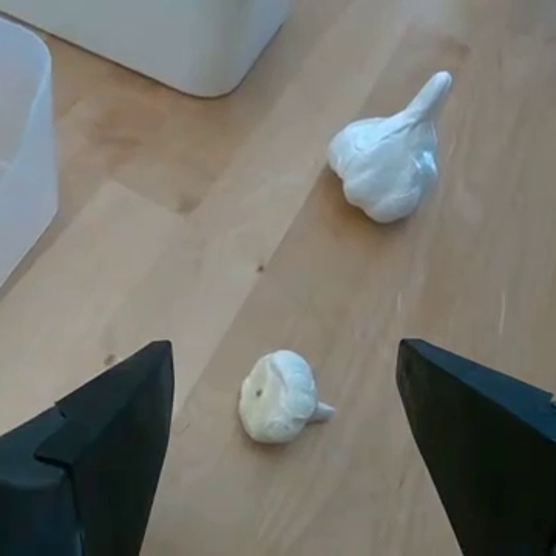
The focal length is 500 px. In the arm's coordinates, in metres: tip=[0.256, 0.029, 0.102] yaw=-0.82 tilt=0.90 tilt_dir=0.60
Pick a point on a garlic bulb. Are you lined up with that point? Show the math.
Garlic bulb: pixel (283, 406)
Where the gripper would land, going straight down: (213, 466)
Offset right in the image ≈ 0.023 m
Offset up in the image ≈ 0.017 m
Image right, in the arm's axes = (cos(yaw), sin(yaw)) = (cos(-0.82), sin(-0.82)) = (0.682, -0.731)
Image up, in the arm's axes = (-sin(yaw), cos(yaw)) = (0.731, 0.682)
Move = offset right × image right + offset up × image up = 0.023 × (0.682, -0.731) + 0.017 × (0.731, 0.682) = (0.028, -0.005) m
New position = tip + move = (0.256, 0.029) + (0.028, -0.005) = (0.284, 0.024) m
Distance to move = √(0.028² + (-0.005)²) = 0.028 m
Lined up (within 0.02 m)? 0.028 ≥ 0.02, so no
